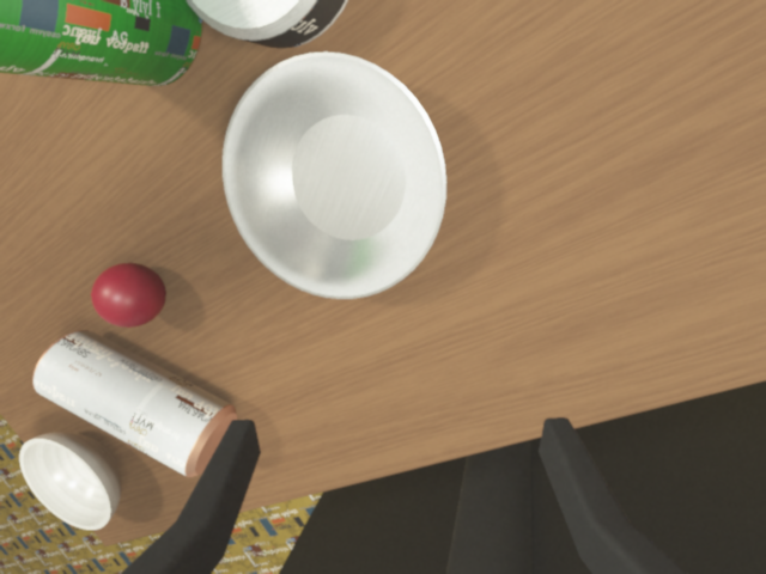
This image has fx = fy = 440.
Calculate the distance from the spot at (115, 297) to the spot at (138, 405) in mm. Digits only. 76
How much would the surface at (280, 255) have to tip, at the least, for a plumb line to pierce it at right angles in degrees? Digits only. 53
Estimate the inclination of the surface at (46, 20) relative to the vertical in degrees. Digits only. 0
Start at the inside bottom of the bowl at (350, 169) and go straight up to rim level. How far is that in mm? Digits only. 26
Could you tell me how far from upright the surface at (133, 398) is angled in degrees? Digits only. 39
